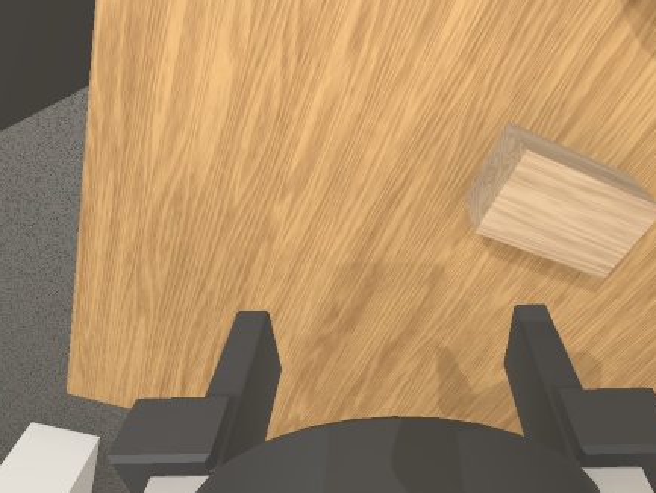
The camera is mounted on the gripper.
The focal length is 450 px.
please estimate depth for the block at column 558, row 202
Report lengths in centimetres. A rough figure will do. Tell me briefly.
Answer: In this image, the depth of the block at column 558, row 202 is roughly 22 cm.
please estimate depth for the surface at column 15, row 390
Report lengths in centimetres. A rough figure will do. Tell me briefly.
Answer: In this image, the depth of the surface at column 15, row 390 is roughly 173 cm.
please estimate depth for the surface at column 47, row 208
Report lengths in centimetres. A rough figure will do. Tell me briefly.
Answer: In this image, the depth of the surface at column 47, row 208 is roughly 126 cm.
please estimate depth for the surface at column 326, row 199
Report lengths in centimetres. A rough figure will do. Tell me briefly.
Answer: In this image, the depth of the surface at column 326, row 199 is roughly 28 cm.
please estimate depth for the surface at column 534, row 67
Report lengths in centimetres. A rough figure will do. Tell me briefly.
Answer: In this image, the depth of the surface at column 534, row 67 is roughly 22 cm.
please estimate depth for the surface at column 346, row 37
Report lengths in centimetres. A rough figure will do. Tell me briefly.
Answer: In this image, the depth of the surface at column 346, row 37 is roughly 23 cm.
